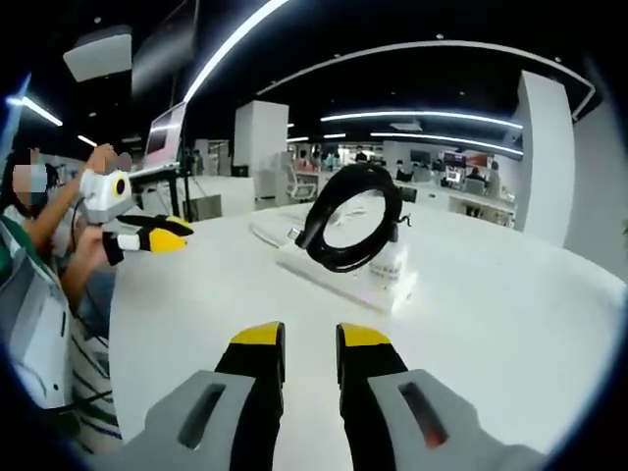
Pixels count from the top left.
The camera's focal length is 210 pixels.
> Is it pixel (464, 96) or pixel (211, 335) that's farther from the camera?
Pixel (464, 96)
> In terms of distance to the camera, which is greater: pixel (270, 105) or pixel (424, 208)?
Pixel (270, 105)
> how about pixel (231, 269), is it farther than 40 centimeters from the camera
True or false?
False
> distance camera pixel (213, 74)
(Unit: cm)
272 centimeters
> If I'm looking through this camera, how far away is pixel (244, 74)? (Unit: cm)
290 centimeters
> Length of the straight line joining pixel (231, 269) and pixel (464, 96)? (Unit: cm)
430 centimeters
